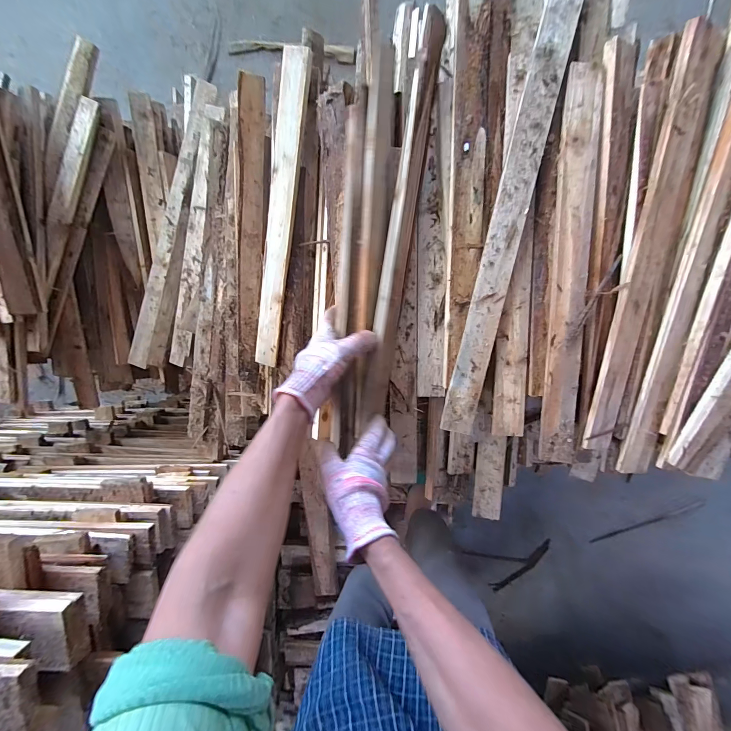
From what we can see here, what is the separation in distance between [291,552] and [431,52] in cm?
119.8

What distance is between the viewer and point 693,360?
410mm

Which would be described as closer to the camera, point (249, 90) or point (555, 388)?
point (555, 388)

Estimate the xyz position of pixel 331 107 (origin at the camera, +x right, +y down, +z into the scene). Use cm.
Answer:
(-4.9, -37.7, 48.9)

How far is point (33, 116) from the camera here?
0.643 m

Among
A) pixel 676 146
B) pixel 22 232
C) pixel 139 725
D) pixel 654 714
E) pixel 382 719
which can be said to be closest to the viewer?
pixel 139 725

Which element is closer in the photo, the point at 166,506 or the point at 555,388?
the point at 555,388

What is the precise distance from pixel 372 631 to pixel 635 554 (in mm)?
1414

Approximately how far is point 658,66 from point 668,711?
1945 mm

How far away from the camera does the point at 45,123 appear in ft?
2.190

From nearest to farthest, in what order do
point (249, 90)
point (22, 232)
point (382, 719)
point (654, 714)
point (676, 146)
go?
1. point (676, 146)
2. point (382, 719)
3. point (249, 90)
4. point (22, 232)
5. point (654, 714)

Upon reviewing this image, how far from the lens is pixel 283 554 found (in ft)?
3.432

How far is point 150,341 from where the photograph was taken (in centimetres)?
75.7

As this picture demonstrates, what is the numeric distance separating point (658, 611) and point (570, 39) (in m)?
1.916

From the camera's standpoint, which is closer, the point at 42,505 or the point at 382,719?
the point at 382,719

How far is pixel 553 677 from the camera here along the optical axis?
1.251 meters

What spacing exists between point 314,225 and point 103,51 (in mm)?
1487

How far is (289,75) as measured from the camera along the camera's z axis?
0.494m

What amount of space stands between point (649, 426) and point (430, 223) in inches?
15.72

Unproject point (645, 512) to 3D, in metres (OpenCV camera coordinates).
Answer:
(1.135, 0.595, 1.358)

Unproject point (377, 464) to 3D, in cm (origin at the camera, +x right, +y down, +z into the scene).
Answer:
(1.5, 12.4, 41.9)

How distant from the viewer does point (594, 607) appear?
4.431 ft

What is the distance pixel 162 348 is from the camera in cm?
75.6
